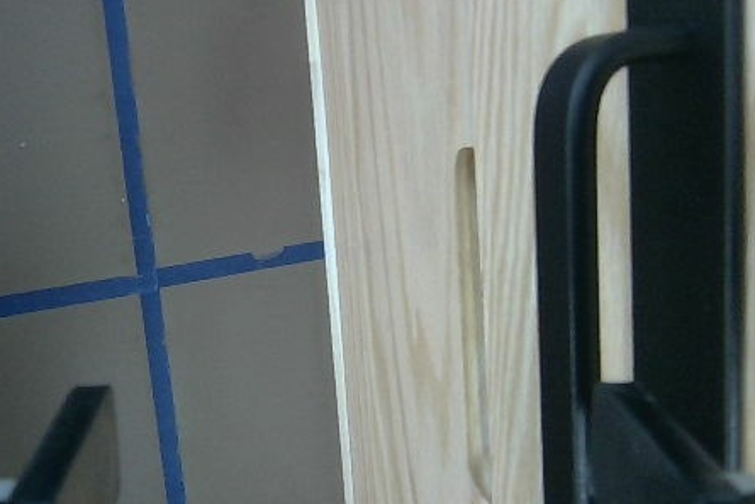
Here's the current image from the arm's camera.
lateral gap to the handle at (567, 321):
4.2 cm right
